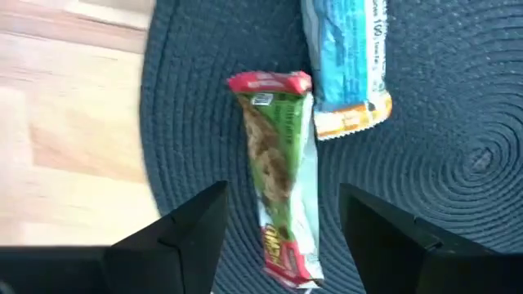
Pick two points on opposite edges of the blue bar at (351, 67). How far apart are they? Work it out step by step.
Real span: about 3.3 cm
Opposite edges: (313, 70), (385, 66)
Span in pixels = sqrt((385 - 313)^2 + (70 - 66)^2) = 72 px
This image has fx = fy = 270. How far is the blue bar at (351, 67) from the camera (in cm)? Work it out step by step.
Depth = focal length * real span / span in pixels = 270 * 3.3 / 72 = 12.4 cm
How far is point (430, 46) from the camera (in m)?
0.13
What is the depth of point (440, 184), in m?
0.17
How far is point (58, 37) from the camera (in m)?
0.13
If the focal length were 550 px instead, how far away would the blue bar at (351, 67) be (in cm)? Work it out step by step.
Depth = focal length * real span / span in pixels = 550 * 3.3 / 72 = 25.2 cm
